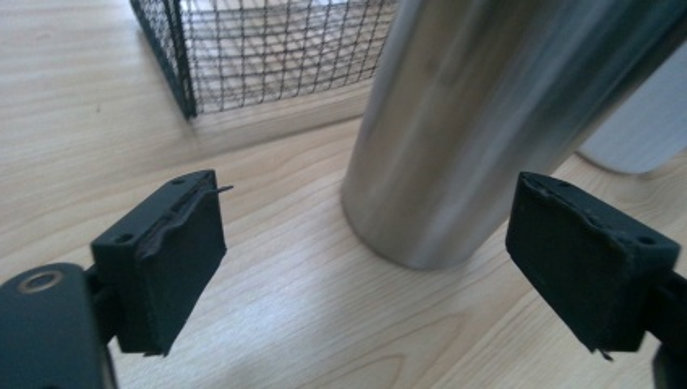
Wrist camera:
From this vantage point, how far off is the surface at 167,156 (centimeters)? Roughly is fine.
Maybe 20 cm.
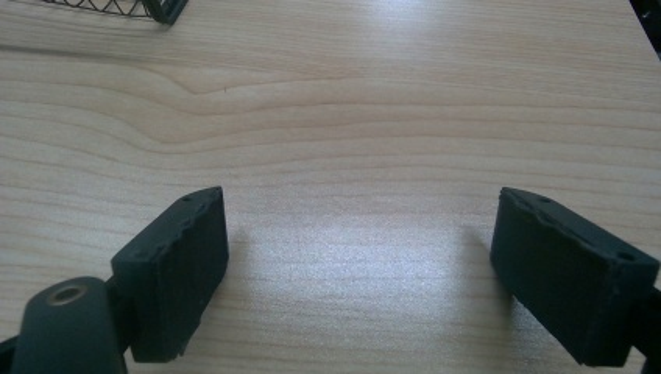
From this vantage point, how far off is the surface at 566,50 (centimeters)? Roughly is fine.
Maybe 15 cm.
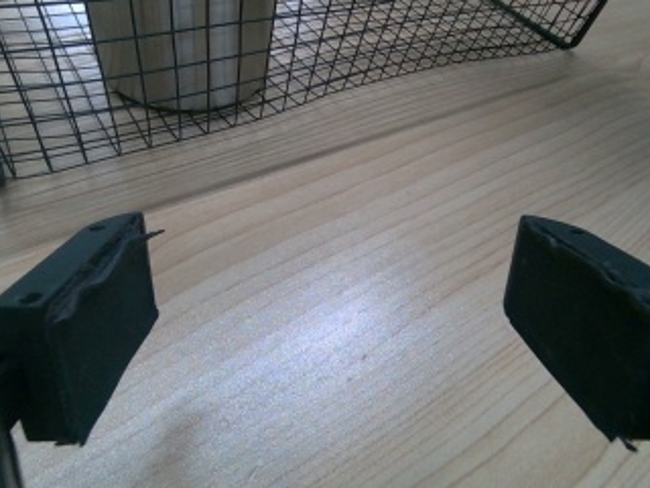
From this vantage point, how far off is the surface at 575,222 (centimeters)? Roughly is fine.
Maybe 21 cm.
